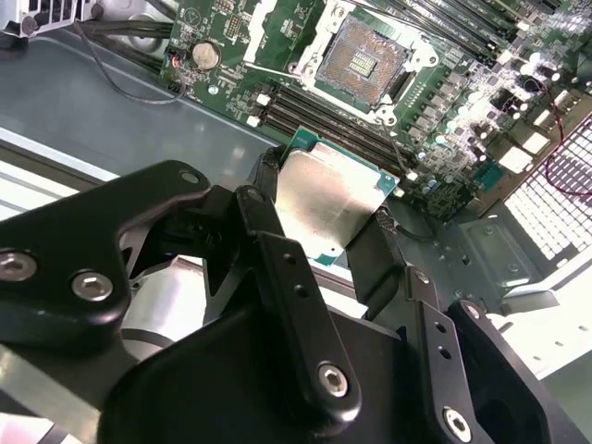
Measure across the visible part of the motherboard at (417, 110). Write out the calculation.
Actual size ≈ 29.4 cm
Edges: (212, 110), (572, 110)
Apparent size = 572 − 212 = 360 px
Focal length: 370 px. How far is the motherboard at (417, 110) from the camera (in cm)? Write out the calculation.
Depth = focal length × actual size ÷ apparent size = 370 × 29.4 ÷ 360 = 30.2 cm
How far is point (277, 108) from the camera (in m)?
0.310
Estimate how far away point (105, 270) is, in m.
0.069
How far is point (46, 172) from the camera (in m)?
0.185
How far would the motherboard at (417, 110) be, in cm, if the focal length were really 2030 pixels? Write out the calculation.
Depth = focal length × actual size ÷ apparent size = 2030 × 29.4 ÷ 360 = 165.8 cm
